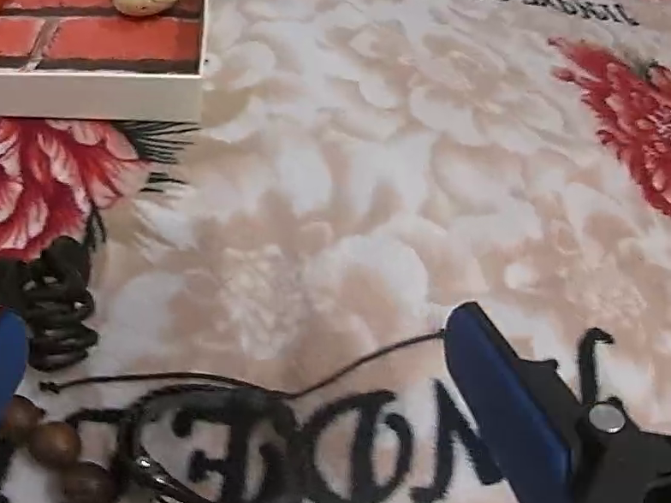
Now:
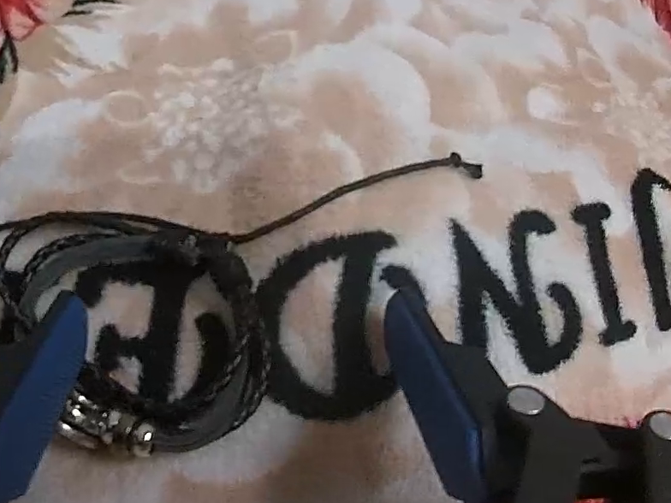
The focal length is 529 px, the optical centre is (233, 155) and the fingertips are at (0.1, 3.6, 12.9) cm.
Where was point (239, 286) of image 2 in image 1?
[289, 427]
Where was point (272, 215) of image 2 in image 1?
[311, 380]
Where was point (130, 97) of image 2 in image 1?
[202, 275]
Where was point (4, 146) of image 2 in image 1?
[105, 311]
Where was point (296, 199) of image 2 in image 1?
[328, 368]
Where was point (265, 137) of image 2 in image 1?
[307, 318]
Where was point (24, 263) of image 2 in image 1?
[130, 403]
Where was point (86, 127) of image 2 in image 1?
[171, 301]
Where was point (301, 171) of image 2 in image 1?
[332, 346]
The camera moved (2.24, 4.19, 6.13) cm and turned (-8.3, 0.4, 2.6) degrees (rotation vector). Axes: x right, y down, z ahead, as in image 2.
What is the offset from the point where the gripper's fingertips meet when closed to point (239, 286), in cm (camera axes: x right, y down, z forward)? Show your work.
In image 1: (289, 427)
Lens distortion: too large to triangulate
Estimated depth: about 13.0 cm
Right of the camera = (x - centre x) * depth / focal length = (239 - 233) * 13.0 / 529 = 0.1 cm
Down from the camera = (y - centre y) * depth / focal length = (286 - 155) * 13.0 / 529 = 3.2 cm
Offset = (right, down, depth) - fingertips = (0.1, 3.2, 13.0) - (0.1, 3.6, 12.9) = (0.0, -0.4, 0.1) cm
Would the fingertips close on that exact spot? yes
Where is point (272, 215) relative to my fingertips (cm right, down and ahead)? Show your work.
In image 1: (311, 380)
Lens distortion: too large to triangulate
Estimated depth: about 14.7 cm
Right of the camera = (x - centre x) * depth / focal length = (272 - 233) * 14.7 / 529 = 1.1 cm
Down from the camera = (y - centre y) * depth / focal length = (215 - 155) * 14.7 / 529 = 1.7 cm
Offset = (right, down, depth) - fingertips = (1.1, 1.7, 14.7) - (0.1, 3.6, 12.9) = (1.0, -1.9, 1.8) cm
Would the fingertips close on that exact spot? no
